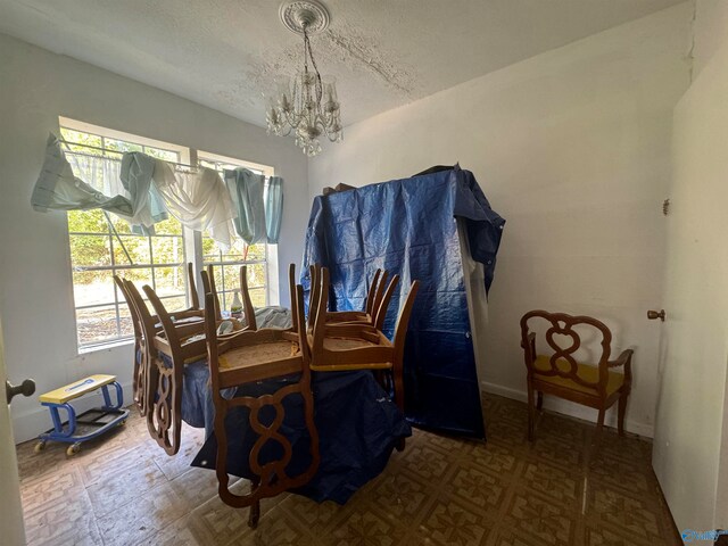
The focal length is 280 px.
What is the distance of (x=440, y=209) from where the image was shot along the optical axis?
1.97 metres

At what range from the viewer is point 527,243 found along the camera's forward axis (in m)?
2.32

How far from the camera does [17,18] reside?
1815 millimetres

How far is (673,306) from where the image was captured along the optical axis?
145 centimetres

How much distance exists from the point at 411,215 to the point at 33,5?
2668mm

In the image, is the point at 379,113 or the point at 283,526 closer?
the point at 283,526

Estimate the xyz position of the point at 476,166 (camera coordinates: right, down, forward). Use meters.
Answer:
(1.01, -0.96, 2.55)

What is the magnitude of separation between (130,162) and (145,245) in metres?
0.75

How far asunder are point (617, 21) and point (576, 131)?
26.4 inches

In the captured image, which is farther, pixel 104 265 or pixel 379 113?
pixel 379 113

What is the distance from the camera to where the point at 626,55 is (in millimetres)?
1896

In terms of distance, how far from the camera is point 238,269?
3.42m

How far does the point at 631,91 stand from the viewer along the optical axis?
74.0 inches

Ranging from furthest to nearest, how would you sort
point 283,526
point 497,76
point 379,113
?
point 379,113 → point 497,76 → point 283,526

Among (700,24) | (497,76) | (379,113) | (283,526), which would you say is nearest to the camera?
(283,526)

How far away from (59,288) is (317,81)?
8.09 ft

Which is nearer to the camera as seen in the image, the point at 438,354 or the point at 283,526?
the point at 283,526

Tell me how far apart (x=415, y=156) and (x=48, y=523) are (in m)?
3.53

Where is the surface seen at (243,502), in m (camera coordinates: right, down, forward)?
(-0.53, 1.01, 1.25)

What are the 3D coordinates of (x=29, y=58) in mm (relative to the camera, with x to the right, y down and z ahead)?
(-2365, -1513, 2004)

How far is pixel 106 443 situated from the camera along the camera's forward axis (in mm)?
1950

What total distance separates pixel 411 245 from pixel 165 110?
2.65 metres

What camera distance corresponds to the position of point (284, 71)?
2.33m
